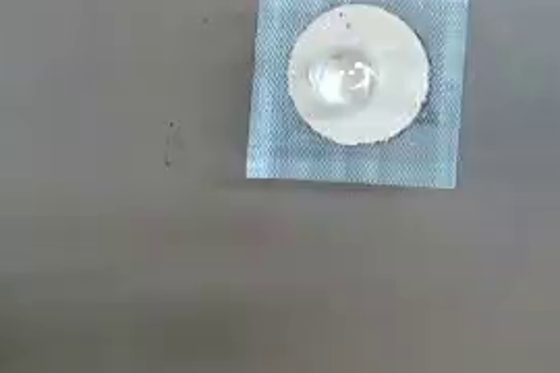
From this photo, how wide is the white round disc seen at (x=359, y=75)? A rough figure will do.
8 cm
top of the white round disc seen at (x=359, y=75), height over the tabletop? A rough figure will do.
13 cm
